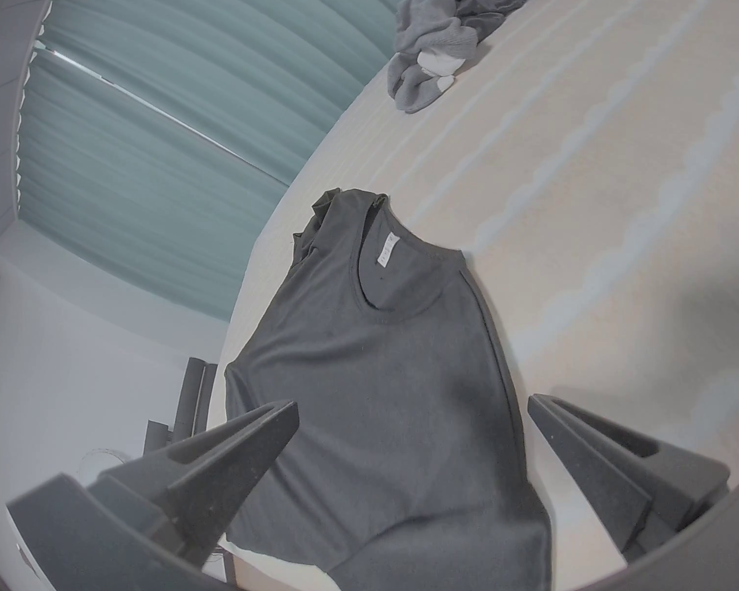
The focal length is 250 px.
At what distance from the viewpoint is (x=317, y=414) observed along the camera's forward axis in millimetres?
233

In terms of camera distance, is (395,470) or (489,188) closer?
(395,470)

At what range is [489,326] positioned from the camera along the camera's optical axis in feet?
0.421

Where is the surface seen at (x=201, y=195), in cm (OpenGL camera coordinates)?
(-122.1, 67.6, -157.6)

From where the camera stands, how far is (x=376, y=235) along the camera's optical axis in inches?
10.17

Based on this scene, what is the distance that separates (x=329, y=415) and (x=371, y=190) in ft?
0.930

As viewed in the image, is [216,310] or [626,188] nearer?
[626,188]

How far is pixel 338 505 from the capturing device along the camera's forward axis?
162mm

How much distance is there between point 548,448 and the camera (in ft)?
0.282

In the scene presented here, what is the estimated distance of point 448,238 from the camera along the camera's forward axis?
0.605 ft

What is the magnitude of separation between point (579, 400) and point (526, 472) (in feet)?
0.132

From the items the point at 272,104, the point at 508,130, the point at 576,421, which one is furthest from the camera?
the point at 272,104

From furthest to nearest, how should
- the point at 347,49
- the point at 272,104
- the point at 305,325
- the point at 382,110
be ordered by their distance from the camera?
the point at 272,104 → the point at 347,49 → the point at 382,110 → the point at 305,325

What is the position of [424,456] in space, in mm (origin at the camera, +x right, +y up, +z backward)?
(29, -92, -129)

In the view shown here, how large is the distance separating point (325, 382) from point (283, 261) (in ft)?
1.401

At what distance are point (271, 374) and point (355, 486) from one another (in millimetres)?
245

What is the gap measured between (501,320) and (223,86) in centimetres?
178.7

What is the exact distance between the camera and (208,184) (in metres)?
1.522

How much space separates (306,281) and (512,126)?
32.8cm

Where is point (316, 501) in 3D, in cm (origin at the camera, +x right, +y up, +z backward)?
(-5.0, -17.4, -18.2)

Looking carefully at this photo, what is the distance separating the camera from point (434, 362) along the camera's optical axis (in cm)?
15.3

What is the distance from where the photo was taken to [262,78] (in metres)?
1.090

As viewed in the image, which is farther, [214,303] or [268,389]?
[214,303]
